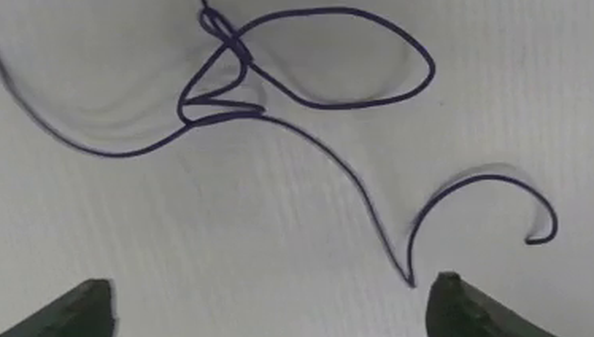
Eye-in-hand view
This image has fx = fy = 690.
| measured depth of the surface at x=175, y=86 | 22.5 centimeters |
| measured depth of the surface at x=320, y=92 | 22.3 centimeters |
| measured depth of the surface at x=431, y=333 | 14.7 centimeters |
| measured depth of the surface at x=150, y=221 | 24.3 centimeters |
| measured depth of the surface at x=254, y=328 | 25.8 centimeters |
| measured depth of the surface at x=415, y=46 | 21.6 centimeters |
